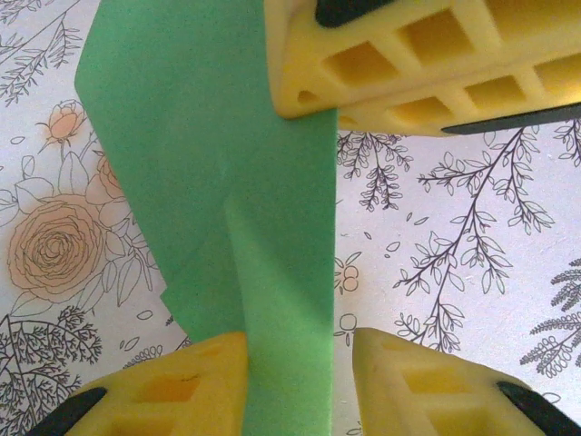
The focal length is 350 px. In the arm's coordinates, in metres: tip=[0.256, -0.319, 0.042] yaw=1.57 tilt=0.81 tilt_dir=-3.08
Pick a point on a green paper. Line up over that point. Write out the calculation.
Green paper: at (186, 163)
Where the gripper would land: (300, 348)
Offset right in the picture ≈ -0.039 m
Offset up in the picture ≈ 0.061 m
Picture right, in the arm's axes = (cos(yaw), sin(yaw)) = (cos(1.57), sin(1.57)) = (0.001, 1.000)
Picture up, in the arm's axes = (-sin(yaw), cos(yaw)) = (-1.000, 0.001)
Move = offset right * picture right + offset up * picture up = -0.039 * (0.001, 1.000) + 0.061 * (-1.000, 0.001) = (-0.061, -0.039) m
New position = tip + move = (0.256, -0.319) + (-0.061, -0.039) = (0.195, -0.358) m
Distance to move = sqrt((-0.061)^2 + (-0.039)^2) = 0.072 m
Lined up already (within 0.02 m)? 0.072 >= 0.02, so no
